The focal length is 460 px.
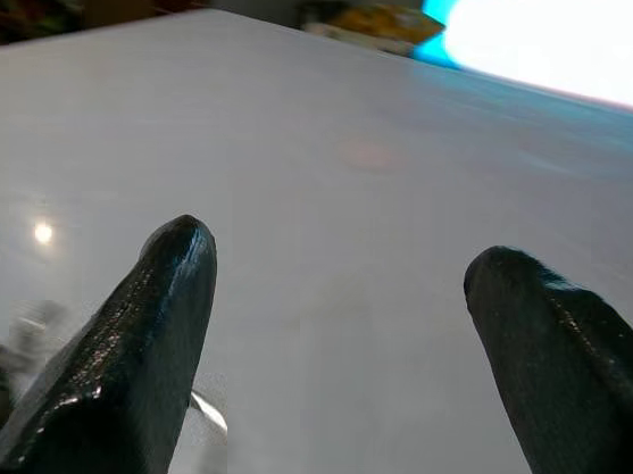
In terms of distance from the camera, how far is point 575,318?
0.232 ft

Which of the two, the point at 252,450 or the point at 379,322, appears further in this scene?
the point at 379,322

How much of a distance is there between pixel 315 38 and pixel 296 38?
0.038m

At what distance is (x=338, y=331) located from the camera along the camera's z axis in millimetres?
194

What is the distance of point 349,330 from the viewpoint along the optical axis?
19.6cm

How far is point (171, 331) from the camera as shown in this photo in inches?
2.74

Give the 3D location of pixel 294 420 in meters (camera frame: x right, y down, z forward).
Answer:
(-0.007, 0.062, 0.154)

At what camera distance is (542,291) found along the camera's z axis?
0.078m

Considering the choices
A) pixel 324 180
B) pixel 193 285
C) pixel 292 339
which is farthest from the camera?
pixel 324 180

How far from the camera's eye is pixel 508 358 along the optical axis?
8.6cm

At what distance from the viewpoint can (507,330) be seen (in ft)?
0.285

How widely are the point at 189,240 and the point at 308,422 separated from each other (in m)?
0.094

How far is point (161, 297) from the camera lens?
70 millimetres

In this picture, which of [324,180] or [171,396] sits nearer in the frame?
[171,396]

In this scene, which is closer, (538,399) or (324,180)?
(538,399)

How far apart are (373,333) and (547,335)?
0.125 metres

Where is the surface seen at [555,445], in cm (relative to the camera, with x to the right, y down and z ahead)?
(3.7, 3.2, 7.2)

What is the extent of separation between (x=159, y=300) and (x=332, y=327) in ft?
0.439

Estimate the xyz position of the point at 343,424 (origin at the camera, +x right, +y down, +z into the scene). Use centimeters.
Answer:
(0.9, 6.3, 15.5)

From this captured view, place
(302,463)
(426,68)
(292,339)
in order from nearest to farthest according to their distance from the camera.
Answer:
(302,463)
(292,339)
(426,68)

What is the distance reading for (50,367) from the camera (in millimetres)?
60
